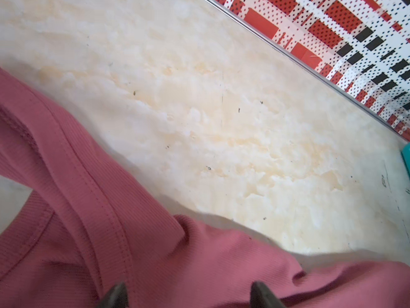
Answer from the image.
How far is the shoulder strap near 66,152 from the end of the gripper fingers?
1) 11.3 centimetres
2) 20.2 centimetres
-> 1
